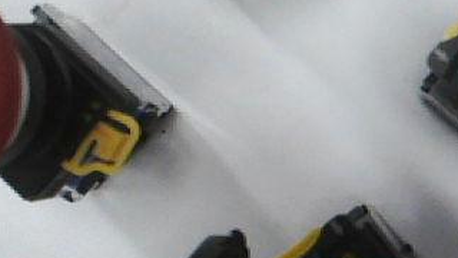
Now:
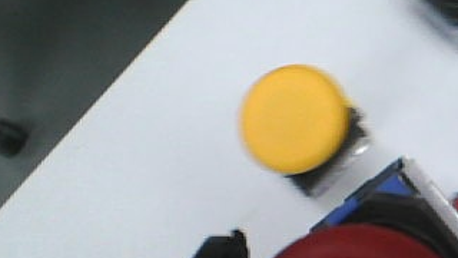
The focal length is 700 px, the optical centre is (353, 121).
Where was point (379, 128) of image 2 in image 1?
out of view
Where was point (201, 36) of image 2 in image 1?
out of view
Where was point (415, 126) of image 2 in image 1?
out of view
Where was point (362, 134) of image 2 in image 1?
out of view
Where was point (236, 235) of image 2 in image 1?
on the gripper
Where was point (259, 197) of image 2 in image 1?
out of view
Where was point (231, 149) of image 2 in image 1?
out of view
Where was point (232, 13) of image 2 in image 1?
out of view
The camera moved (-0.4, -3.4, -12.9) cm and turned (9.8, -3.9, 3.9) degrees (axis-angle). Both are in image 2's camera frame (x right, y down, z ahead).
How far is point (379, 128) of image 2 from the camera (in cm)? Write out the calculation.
Same point in image 1: out of view, so can't triangulate
Depth by eye ≈ 31.6 cm
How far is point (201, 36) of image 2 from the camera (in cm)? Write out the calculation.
Same point in image 1: out of view, so can't triangulate
Depth by eye ≈ 33.3 cm
